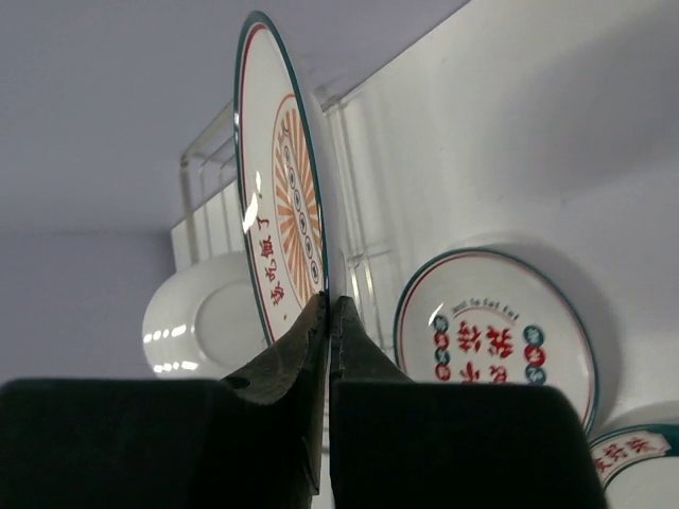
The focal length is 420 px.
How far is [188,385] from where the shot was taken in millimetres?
33

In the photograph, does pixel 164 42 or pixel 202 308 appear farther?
pixel 202 308

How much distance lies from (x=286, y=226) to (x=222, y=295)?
1.162ft

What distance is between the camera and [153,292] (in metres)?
1.00

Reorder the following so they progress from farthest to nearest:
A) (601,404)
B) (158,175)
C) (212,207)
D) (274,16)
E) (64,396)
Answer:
(212,207)
(158,175)
(274,16)
(601,404)
(64,396)

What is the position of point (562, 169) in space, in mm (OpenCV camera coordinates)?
(170, -66, 327)

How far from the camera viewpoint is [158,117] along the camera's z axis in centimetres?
49.2

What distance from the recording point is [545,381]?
1.127 feet

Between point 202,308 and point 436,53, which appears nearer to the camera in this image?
point 436,53

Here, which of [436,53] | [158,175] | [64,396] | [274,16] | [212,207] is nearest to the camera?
[64,396]

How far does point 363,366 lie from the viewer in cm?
8.4

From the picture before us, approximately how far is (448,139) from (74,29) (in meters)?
0.33

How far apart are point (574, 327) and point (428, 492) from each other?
1.136ft

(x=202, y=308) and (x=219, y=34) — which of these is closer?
(x=219, y=34)

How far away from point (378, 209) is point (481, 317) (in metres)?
0.17

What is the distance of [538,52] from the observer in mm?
336

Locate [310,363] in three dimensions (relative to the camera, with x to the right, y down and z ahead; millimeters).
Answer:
(-8, 23, 86)

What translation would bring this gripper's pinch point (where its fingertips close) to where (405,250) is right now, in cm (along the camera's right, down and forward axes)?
(6.8, -2.0, 30.5)

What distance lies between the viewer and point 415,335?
17.20 inches

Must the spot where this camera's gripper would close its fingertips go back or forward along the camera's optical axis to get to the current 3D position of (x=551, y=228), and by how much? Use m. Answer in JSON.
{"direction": "forward", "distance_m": 0.188}

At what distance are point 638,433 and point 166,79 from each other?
507 millimetres

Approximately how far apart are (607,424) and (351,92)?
16.39 inches

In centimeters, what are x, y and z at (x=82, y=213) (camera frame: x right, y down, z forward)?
(-51.1, -7.4, 79.4)

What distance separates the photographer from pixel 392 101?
0.46 metres

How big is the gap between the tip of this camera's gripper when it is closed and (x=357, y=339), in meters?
0.05

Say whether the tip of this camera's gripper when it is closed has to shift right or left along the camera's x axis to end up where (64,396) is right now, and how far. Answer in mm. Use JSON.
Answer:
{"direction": "left", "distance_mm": 17}

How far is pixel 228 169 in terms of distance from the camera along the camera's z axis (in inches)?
26.66
